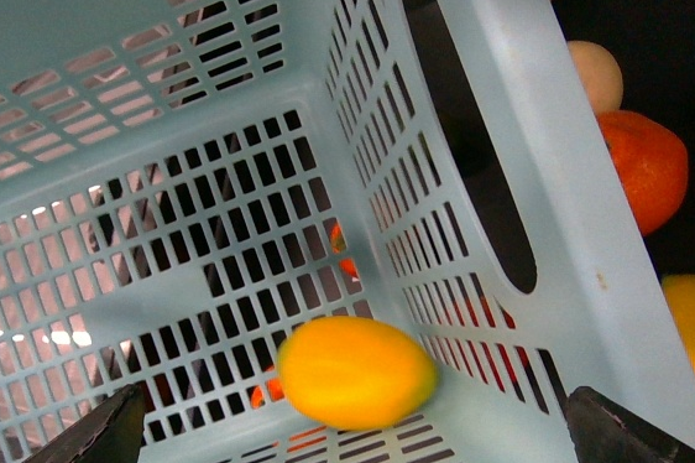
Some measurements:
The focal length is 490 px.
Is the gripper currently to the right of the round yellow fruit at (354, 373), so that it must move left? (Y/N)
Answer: N
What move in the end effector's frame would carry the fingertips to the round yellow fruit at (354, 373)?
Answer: right by 0.6 inches; down by 3.9 inches; forward by 5.1 inches
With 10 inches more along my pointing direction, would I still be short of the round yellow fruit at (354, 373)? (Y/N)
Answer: N
